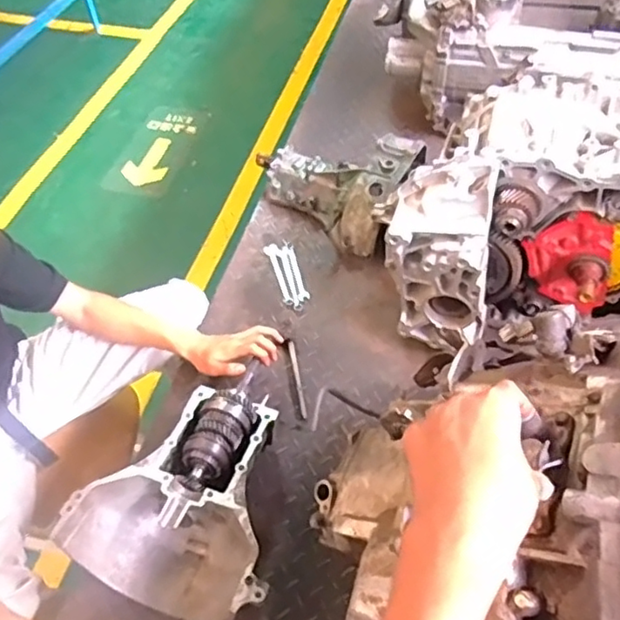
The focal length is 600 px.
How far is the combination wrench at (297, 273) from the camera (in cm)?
125.3
